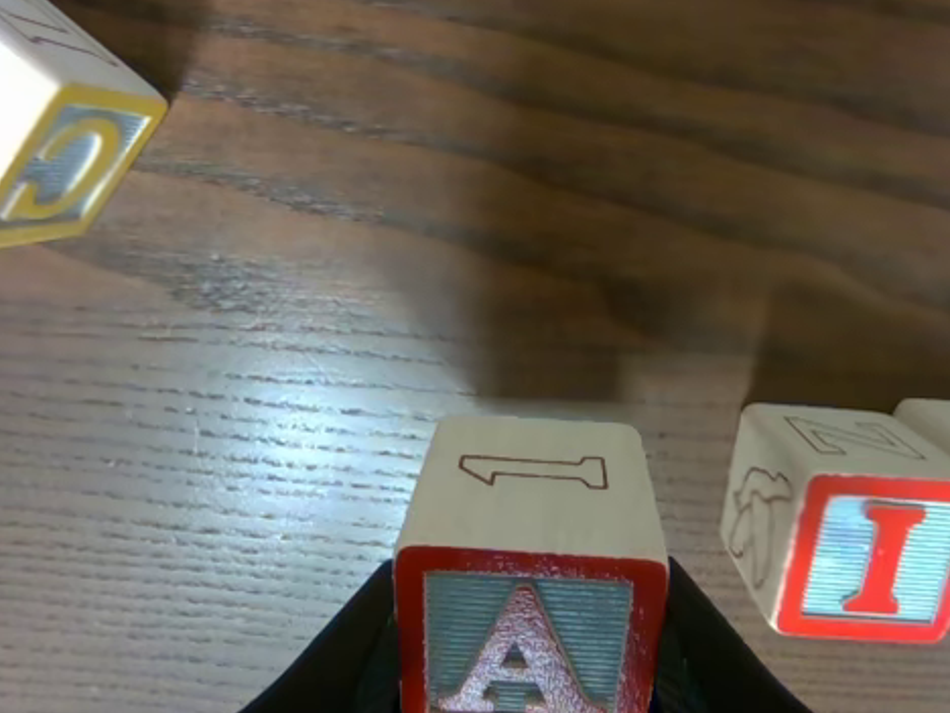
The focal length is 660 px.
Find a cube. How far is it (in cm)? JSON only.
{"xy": [855, 504], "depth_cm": 9.9}
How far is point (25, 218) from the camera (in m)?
0.097
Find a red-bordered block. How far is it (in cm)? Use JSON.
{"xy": [888, 533], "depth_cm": 10.1}
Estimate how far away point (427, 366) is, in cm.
12.5
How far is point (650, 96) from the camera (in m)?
0.112
